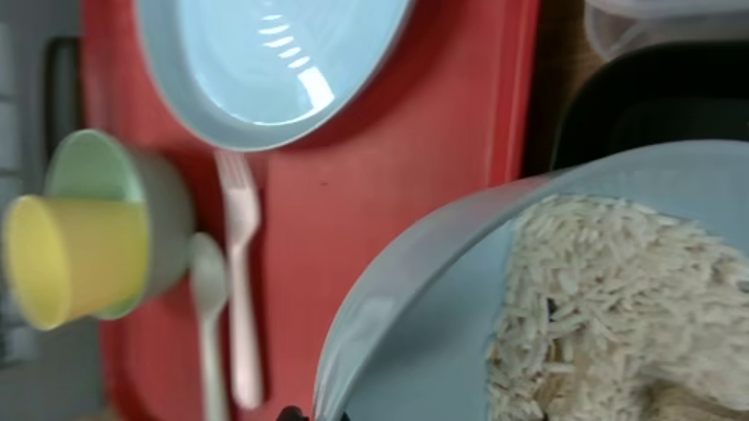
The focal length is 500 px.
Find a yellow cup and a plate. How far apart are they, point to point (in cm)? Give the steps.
Yellow cup: at (75, 237), depth: about 26.3 cm
Plate: at (267, 44), depth: about 26.3 cm
Difference across the image: about 14.5 cm
Depth difference = 26.3 - 26.3 = 0.0 cm
Total distance = sqrt(difference across the image^2 + depth difference^2) = sqrt(14.5^2 + 0.0^2) = 14.5 cm
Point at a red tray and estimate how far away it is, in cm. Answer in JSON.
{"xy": [417, 145], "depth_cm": 22.3}
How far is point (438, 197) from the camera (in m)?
0.220
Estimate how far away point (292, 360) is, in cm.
28.8
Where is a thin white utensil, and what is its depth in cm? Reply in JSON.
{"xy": [206, 278], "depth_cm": 30.8}
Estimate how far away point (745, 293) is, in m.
0.120
